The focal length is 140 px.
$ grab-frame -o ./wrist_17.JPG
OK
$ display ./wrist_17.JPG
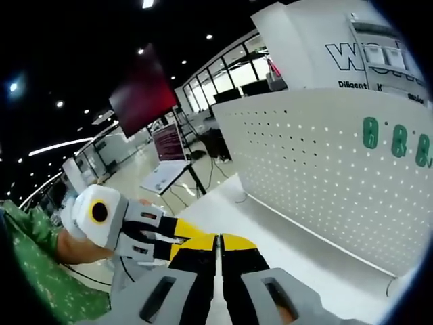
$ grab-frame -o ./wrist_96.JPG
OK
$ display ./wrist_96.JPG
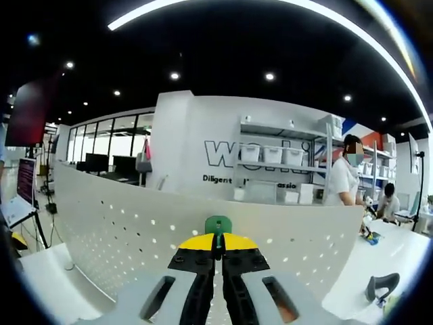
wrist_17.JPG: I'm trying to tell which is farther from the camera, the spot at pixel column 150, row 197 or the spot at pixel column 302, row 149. The spot at pixel column 150, row 197
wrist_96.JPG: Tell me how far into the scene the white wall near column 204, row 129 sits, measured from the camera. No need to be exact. Approx. 264 centimetres
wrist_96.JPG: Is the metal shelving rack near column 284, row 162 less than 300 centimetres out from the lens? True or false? True
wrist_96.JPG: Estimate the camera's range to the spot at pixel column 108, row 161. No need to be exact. Approx. 235 centimetres
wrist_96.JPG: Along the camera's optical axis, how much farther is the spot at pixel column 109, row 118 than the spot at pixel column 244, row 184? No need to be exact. Approx. 97 centimetres
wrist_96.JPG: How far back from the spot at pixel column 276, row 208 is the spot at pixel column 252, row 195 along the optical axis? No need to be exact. Approx. 191 centimetres
